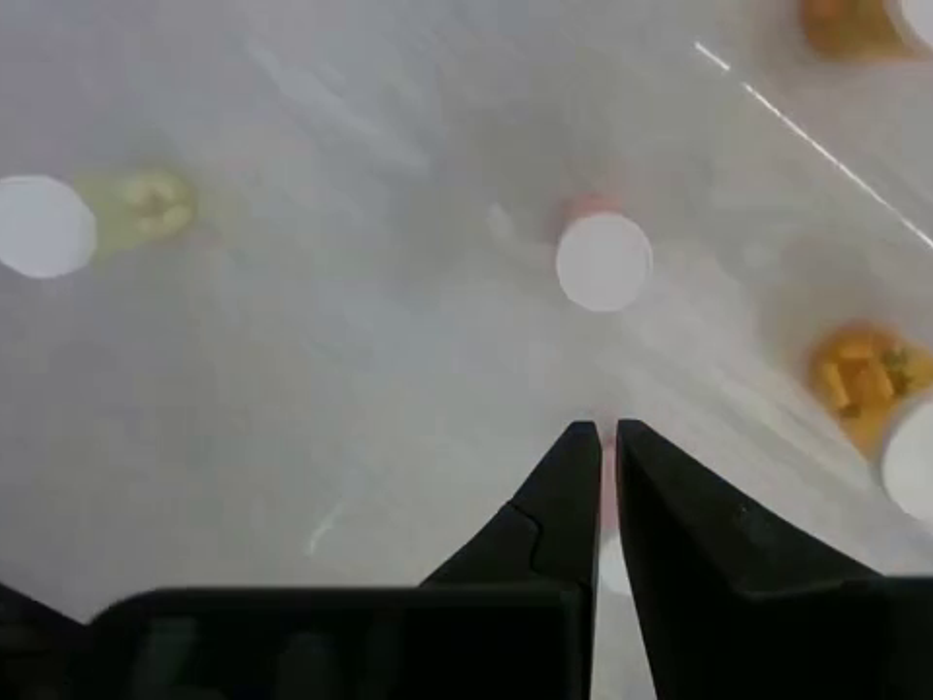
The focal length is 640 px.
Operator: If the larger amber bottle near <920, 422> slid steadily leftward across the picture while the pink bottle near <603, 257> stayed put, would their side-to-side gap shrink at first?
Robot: yes
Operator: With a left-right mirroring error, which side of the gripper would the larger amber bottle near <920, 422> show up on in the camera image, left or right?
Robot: left
